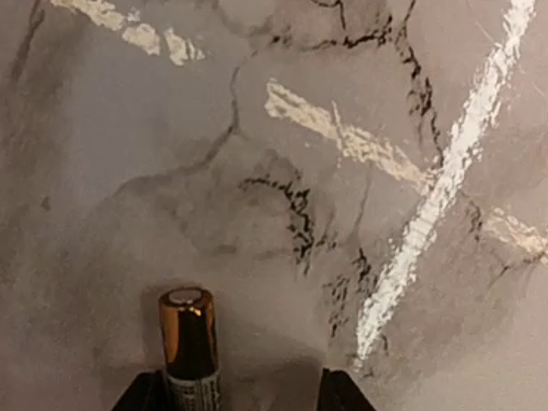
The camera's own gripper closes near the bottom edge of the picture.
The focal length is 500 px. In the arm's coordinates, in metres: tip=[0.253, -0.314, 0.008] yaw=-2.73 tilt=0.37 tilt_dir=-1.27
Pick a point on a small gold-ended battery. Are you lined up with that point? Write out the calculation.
Small gold-ended battery: pixel (187, 310)
Spot straight below the gripper: (242, 388)
Gap right in the image ~ -0.010 m
Gap up in the image ~ 0.021 m
Image right, in the arm's axes = (cos(yaw), sin(yaw)) = (cos(-2.73), sin(-2.73)) = (-0.916, -0.400)
Image up, in the arm's axes = (-sin(yaw), cos(yaw)) = (0.400, -0.916)
Move = gap right * image right + gap up * image up = -0.010 * (-0.916, -0.400) + 0.021 * (0.400, -0.916) = (0.018, -0.015) m
Goal = tip + move = (0.253, -0.314) + (0.018, -0.015) = (0.271, -0.329) m
Length of the move = sqrt(0.018**2 + (-0.015)**2) = 0.023 m
Lined up (within 0.02 m)? 0.023 >= 0.02, so no
